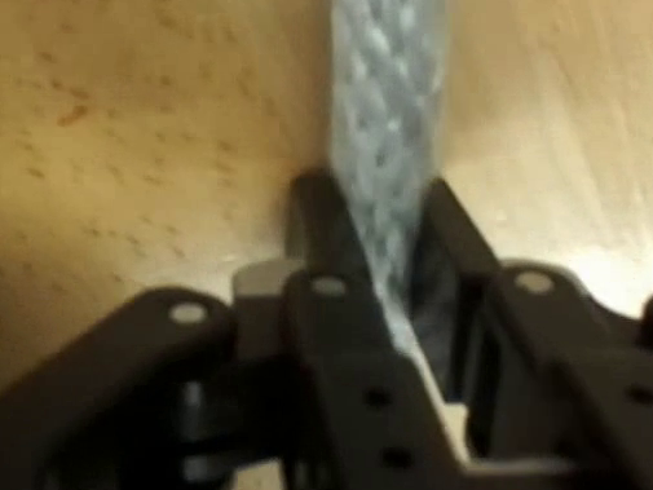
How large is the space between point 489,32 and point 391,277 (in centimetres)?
4.2

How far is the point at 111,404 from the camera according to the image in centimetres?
9.9

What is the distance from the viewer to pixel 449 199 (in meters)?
0.153

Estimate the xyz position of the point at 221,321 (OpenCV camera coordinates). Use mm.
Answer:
(-13, 9, 116)

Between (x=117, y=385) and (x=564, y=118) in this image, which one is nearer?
(x=117, y=385)

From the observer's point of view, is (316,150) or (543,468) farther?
(316,150)

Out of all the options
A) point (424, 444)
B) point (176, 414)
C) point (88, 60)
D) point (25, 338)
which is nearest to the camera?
point (424, 444)

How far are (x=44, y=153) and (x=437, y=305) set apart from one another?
68mm

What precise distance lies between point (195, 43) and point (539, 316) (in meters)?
0.068

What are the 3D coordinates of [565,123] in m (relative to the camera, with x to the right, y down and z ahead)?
(0.039, -0.020, 0.163)

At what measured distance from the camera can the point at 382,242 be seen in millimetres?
154

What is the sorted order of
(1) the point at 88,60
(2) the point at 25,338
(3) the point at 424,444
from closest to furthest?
(3) the point at 424,444 < (1) the point at 88,60 < (2) the point at 25,338

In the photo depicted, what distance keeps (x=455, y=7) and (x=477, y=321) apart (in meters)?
0.052

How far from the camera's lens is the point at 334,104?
152mm

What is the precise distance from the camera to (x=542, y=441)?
0.357 ft

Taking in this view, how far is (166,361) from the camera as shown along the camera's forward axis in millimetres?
107

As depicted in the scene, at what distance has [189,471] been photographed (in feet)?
0.381

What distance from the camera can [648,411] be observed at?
0.314ft

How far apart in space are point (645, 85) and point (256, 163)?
65mm

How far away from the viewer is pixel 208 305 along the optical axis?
120 millimetres

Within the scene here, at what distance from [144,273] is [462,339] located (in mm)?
60

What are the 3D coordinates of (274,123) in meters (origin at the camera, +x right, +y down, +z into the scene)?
(-0.009, -0.020, 0.156)

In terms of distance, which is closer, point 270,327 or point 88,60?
point 270,327
